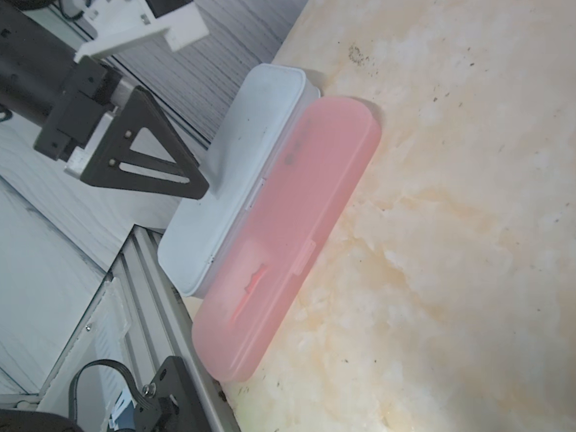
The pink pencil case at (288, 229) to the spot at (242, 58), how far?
about 0.27 meters
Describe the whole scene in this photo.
A long plastic case with a pale whitish half and a translucent pink half rests on a cream, marble-patterned surface. A black gripper finger reaches in from the upper left, over the pale half. Metal framing and black parts show at the lower left.
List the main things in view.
Plastic case, black gripper, marbled surface, metal frame
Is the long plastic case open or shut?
It appears to be open, with its two halves lying side by side.
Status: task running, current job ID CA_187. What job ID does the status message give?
The job ID is CA_187.
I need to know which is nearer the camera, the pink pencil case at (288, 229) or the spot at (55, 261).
the pink pencil case at (288, 229)
